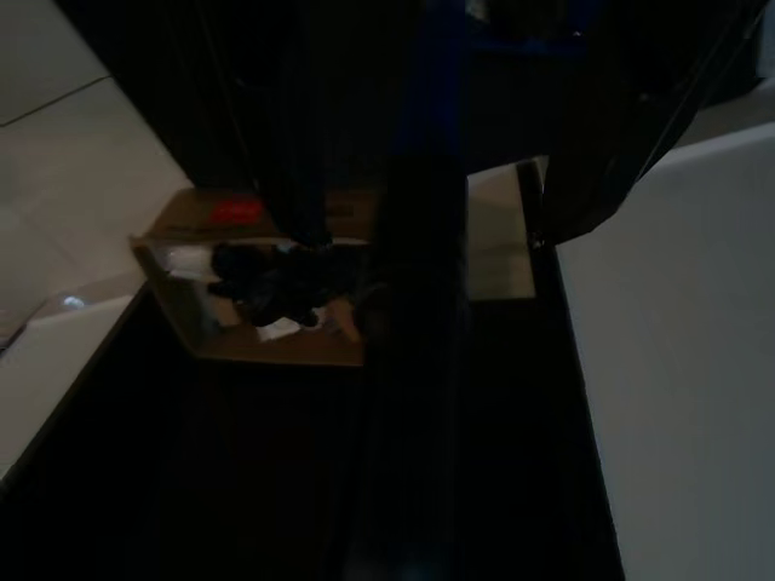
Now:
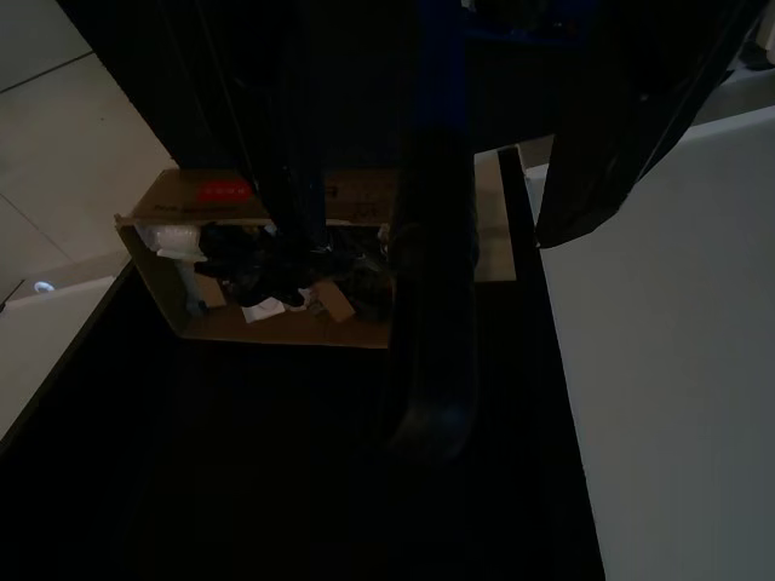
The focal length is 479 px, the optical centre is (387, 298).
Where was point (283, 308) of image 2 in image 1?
[298, 327]
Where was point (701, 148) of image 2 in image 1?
[726, 156]
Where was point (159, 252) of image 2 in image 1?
[172, 272]
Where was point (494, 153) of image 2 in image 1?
[512, 167]
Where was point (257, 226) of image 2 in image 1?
[270, 246]
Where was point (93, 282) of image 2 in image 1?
[108, 303]
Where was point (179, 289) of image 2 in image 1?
[193, 310]
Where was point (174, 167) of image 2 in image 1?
[190, 186]
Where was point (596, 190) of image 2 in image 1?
on the gripper
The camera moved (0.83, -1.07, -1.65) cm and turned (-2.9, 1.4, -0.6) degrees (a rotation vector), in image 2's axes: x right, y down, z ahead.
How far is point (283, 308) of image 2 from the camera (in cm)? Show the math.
In image 1: (298, 327)
Lens distortion: small
Corrected for the turn = (298, 327) rotated by (2.9, -1.4, 0.6) degrees = (286, 302)
Parallax in y = 302 - 308 = -6 px, too small to triangulate
Estimated depth ≈ 88.7 cm
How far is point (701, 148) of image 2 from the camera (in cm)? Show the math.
In image 1: (726, 156)
Lens distortion: small
Corrected for the turn = (726, 156) rotated by (2.9, -1.4, 0.6) degrees = (716, 135)
Parallax in x = 716 - 701 = 15 px
Pixels from centre = 716 - 387 = 329 px
Depth = (focal length × move right - pixels from centre × move ahead) / parallax = (479 × 0.83 - 329 × (-1.65)) / 15 = (397.57 - (-542.85)) / 15 = 940.42 / 15 = 62.7 cm
